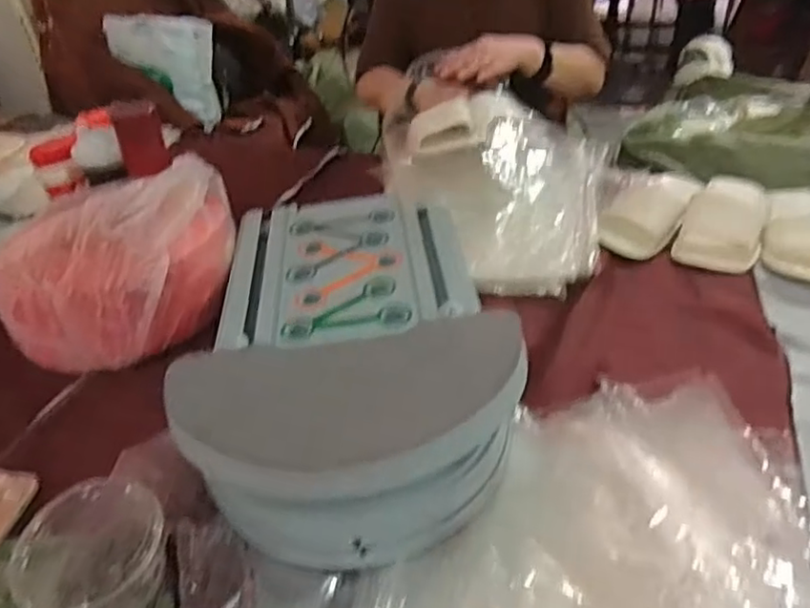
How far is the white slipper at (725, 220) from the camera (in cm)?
87.6
